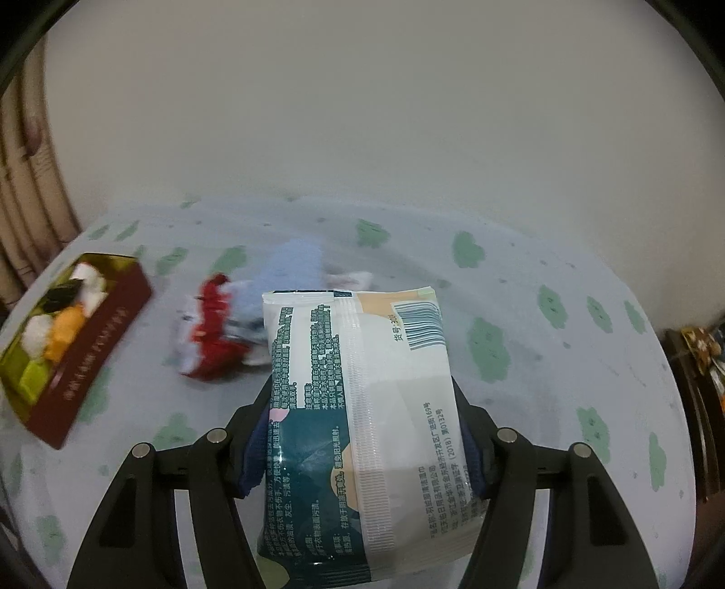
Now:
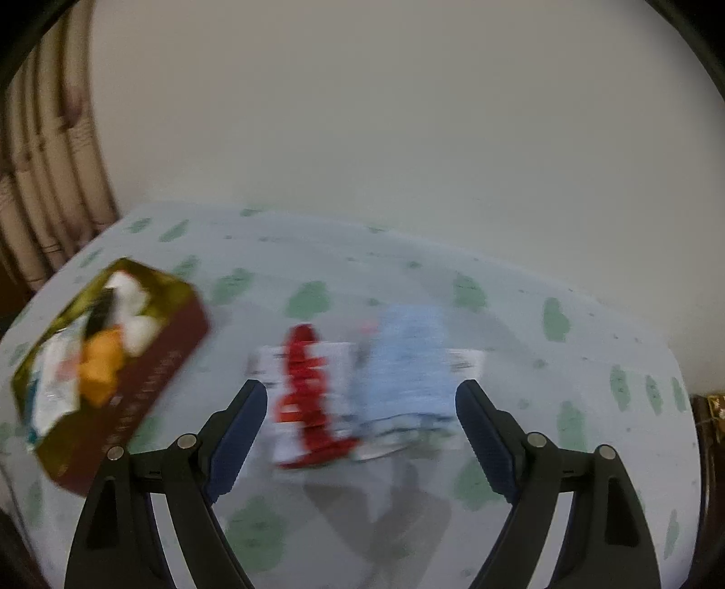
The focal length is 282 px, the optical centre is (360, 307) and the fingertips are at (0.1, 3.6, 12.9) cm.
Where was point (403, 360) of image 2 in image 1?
[278, 276]
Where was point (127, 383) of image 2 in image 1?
[84, 337]
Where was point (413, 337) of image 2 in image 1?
[292, 260]
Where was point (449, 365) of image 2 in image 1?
[322, 278]
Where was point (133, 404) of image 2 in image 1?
[90, 355]
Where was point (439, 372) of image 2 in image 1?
[305, 280]
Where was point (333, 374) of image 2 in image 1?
[235, 303]
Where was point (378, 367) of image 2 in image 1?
[258, 285]
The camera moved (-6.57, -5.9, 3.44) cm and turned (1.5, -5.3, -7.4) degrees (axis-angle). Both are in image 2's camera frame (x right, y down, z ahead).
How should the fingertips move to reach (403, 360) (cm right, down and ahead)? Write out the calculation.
Same point in image 1: (278, 276)
Lens distortion: small
Corrected for the turn = (278, 276) rotated by (-1.5, 5.3, 7.4) degrees = (310, 276)
Disparity in x = 310 - 403 = -93 px
Pixels from centre = 310 - 360 = -50 px
Depth = (focal length × move right - pixels from centre × move ahead) / disparity = (282 × (-6.57) - (-50) × 3.44) / (-93) = (-1852.74 - (-172)) / (-93) = -1680.74 / (-93) = 18.1 cm
Right of the camera = (x - centre x) × depth / focal length = (403 - 360) × 18.1 / 282 = 2.8 cm
Down from the camera = (y - centre y) × depth / focal length = (360 - 307) × 18.1 / 282 = 3.4 cm
Offset = (right, down, depth) - fingertips = (2.8, 3.4, 18.1) - (0.1, 3.6, 12.9) = (2.7, -0.2, 5.2) cm
Between the fingers? no
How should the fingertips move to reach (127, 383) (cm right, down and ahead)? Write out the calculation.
Same point in image 1: (84, 337)
Lens distortion: too large to triangulate
Depth ≈ 15.3 cm
Right of the camera ≈ -17.8 cm
Down from the camera ≈ 5.8 cm
Offset = (right, down, depth) - fingertips = (-17.8, 5.8, 15.3) - (0.1, 3.6, 12.9) = (-17.9, 2.2, 2.4) cm
Between the fingers? no
